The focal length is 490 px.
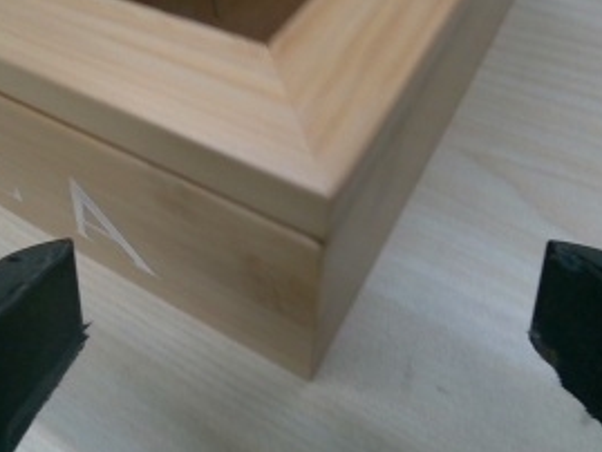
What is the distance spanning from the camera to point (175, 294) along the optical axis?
0.139 meters

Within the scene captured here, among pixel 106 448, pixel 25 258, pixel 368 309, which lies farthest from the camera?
pixel 368 309

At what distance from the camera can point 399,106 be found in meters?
0.084

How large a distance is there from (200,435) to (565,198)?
0.471 ft

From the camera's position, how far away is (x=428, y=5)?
0.092m

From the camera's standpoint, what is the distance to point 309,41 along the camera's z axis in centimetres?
8.5

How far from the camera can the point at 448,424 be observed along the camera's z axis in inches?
5.29

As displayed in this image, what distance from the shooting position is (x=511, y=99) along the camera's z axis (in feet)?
0.664

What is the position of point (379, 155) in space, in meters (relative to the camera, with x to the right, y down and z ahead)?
(0.013, -0.012, 0.086)

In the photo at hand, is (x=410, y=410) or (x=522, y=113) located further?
(x=522, y=113)

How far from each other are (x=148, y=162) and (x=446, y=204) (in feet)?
0.385

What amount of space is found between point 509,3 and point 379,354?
0.166 m

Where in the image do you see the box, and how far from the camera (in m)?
(160, 79), 0.080 m

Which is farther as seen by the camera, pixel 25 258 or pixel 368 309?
pixel 368 309

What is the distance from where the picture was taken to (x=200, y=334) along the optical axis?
0.147 meters

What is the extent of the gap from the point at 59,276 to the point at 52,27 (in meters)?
0.048

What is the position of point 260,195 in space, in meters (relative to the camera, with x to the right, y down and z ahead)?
(-0.006, -0.005, 0.075)

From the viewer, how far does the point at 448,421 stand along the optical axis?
13.5 cm
